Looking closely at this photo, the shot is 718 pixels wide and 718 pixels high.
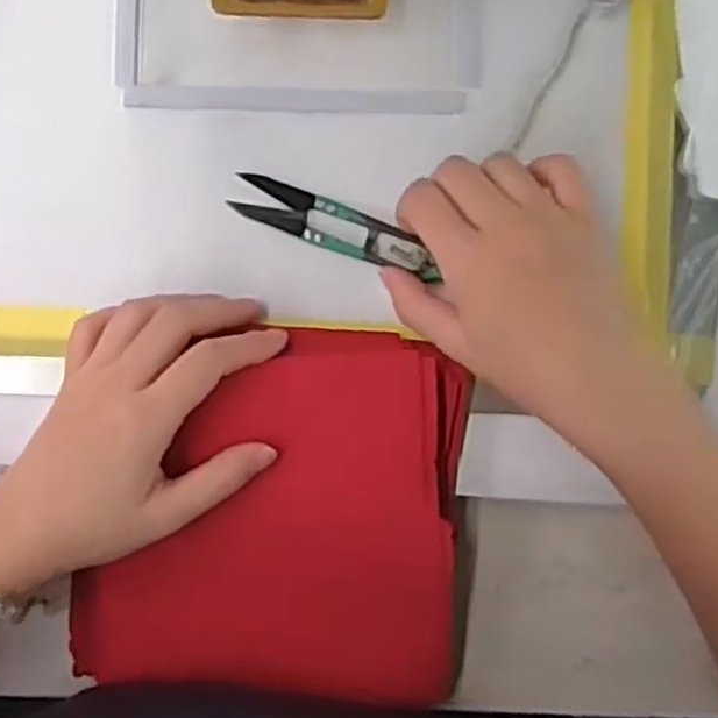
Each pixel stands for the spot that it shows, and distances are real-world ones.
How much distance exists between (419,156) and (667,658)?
10.44 inches

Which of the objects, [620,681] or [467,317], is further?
[620,681]

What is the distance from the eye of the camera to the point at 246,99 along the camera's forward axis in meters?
0.411

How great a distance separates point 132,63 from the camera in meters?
0.404

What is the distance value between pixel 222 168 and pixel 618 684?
1.026 ft

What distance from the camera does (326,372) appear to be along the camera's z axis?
39.0 centimetres

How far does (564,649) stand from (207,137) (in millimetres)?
305

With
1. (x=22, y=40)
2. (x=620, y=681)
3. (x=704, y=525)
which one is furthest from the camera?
(x=620, y=681)

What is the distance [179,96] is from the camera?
407mm

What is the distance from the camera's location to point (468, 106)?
41.8cm

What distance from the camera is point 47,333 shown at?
40.5cm

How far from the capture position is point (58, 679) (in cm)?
41.2

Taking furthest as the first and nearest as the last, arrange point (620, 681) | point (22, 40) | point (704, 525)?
point (620, 681) → point (22, 40) → point (704, 525)

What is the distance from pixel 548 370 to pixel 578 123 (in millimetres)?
134

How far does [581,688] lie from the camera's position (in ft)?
1.451

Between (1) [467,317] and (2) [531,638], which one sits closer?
(1) [467,317]

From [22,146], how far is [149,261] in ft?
0.266

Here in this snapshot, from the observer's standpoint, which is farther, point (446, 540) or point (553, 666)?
point (553, 666)

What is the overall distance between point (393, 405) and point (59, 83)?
0.218 metres

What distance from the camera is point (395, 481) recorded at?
0.396 m

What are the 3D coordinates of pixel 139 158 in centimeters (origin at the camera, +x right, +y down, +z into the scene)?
(-10.5, -9.6, 40.5)

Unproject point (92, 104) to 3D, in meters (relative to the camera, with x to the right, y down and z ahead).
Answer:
(-0.127, -0.121, 0.401)

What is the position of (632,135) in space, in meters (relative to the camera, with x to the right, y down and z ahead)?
(0.130, -0.108, 0.428)
